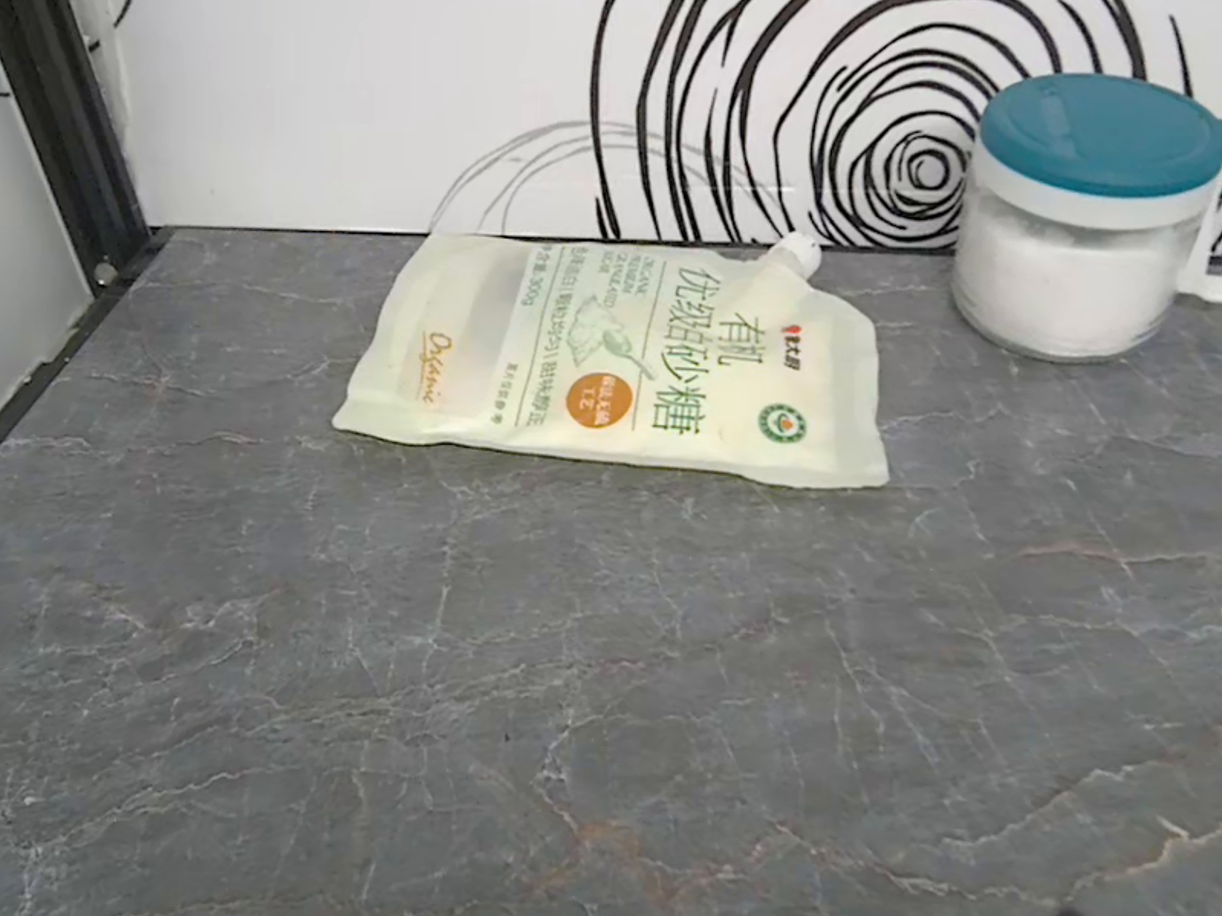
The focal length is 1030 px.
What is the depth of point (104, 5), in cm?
53.4
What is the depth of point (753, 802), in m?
0.28
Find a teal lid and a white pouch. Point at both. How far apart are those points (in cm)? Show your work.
Teal lid: at (1115, 138), depth ≈ 37.6 cm
White pouch: at (637, 354), depth ≈ 40.7 cm
Offset in the image plane ≈ 18.8 cm
Depth offset = 40.7 − 37.6 = 3.1 cm
Straight-line distance = √(offset in the image plane² + depth offset²) = √(18.8² + 3.1²) = 19.1 cm
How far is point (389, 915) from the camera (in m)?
0.26
